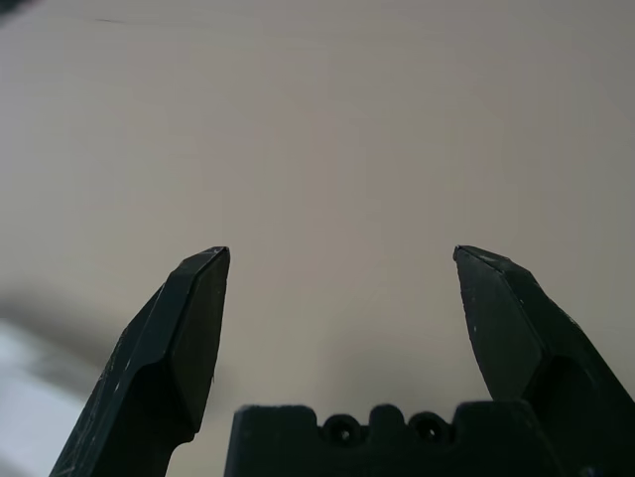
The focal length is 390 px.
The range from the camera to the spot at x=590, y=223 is 25 centimeters.
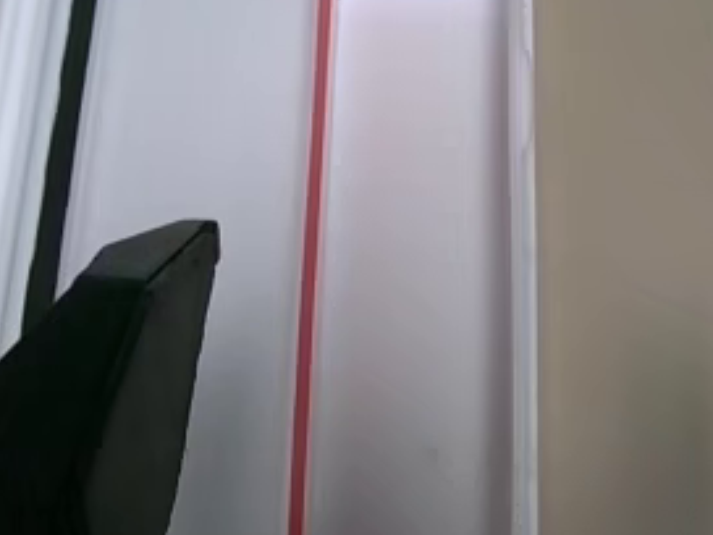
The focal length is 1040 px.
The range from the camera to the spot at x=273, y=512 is 18 centimeters.
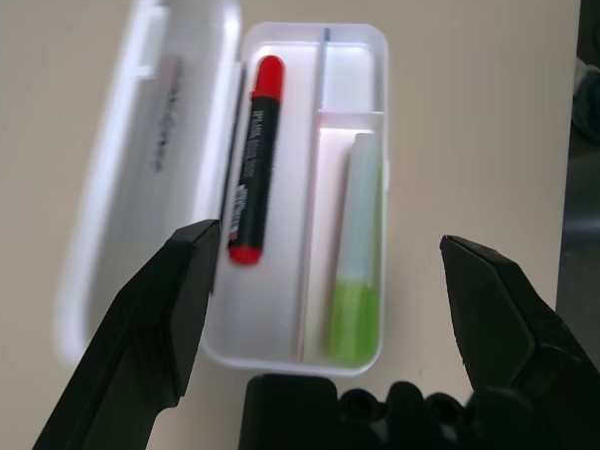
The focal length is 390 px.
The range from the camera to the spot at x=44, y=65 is 27 centimeters.
